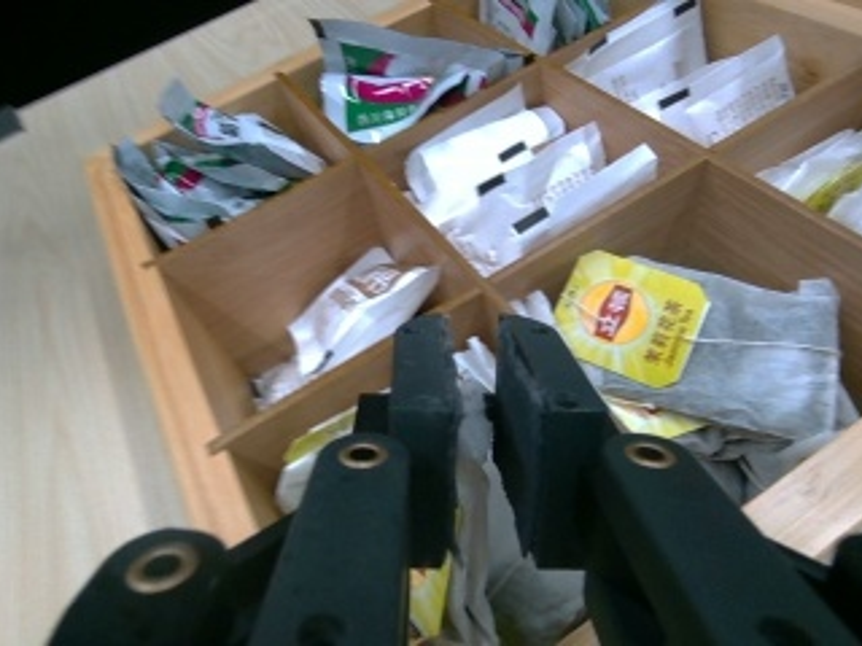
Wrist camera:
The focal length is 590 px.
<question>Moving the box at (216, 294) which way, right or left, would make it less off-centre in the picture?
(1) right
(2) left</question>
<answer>(1) right</answer>
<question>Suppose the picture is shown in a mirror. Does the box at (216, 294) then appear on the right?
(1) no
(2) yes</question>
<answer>(2) yes</answer>
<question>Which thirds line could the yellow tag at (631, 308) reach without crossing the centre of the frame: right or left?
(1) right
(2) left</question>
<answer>(1) right</answer>
